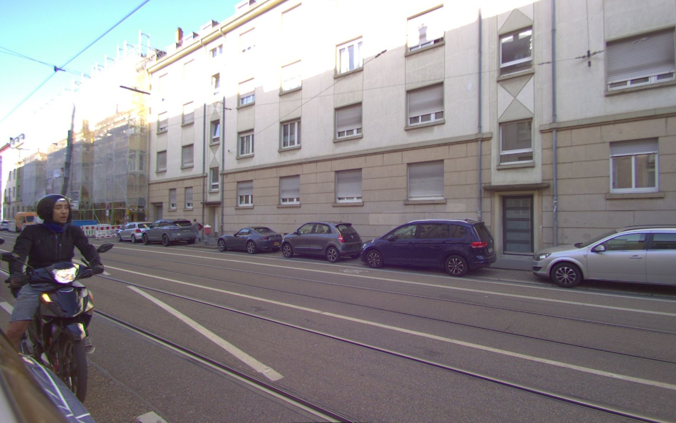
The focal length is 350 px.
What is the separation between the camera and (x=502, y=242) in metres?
13.3

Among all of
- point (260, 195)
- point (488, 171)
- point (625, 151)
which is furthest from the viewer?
point (260, 195)

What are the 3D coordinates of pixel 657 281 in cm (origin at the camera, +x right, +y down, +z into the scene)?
(710, 151, 768)

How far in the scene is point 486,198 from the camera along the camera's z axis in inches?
534

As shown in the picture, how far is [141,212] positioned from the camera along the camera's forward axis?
100 ft

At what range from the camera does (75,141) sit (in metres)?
38.3

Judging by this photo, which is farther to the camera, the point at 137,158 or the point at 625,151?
the point at 137,158

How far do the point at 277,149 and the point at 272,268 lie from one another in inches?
436

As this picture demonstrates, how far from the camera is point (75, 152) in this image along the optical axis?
38.3 metres

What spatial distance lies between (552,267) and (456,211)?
18.3ft

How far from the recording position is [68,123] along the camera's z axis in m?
40.1

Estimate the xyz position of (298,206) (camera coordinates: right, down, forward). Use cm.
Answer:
(-194, -23, 1967)

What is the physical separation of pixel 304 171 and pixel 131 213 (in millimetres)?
22294

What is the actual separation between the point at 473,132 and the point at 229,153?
16101mm

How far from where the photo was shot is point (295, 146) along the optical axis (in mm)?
20306

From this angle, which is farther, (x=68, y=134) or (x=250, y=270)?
(x=68, y=134)

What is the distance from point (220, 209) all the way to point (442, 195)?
1547 centimetres

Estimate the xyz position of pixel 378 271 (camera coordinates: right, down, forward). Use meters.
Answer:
(1.46, 1.90, 11.21)

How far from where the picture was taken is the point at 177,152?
28.2 metres

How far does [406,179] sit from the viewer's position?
51.6ft

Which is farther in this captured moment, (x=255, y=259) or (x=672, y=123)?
(x=255, y=259)

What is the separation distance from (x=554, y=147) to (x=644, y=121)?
2.38 metres

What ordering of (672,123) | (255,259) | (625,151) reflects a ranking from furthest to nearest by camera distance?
(255,259)
(625,151)
(672,123)
